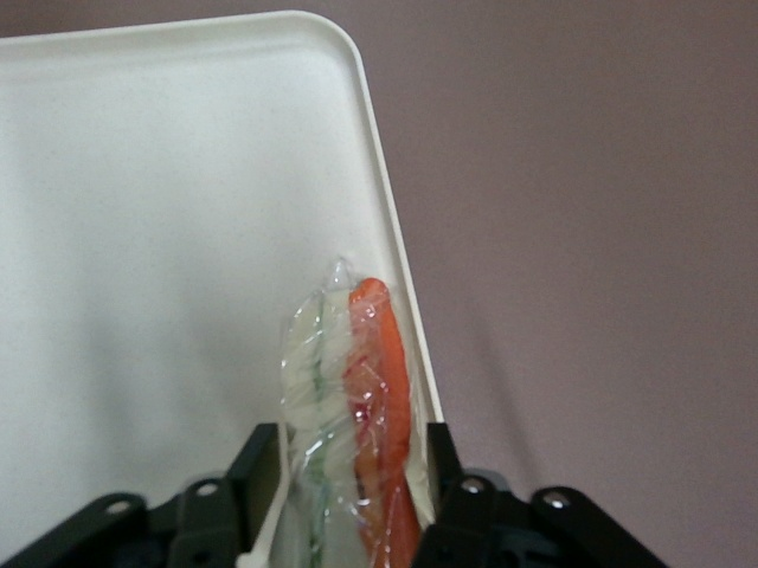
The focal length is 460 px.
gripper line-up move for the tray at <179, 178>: 3.6 inches to the left, 3.8 inches up
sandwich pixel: <357, 379>
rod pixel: not in view
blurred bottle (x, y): blurred bottle not found
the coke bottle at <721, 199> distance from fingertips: not visible
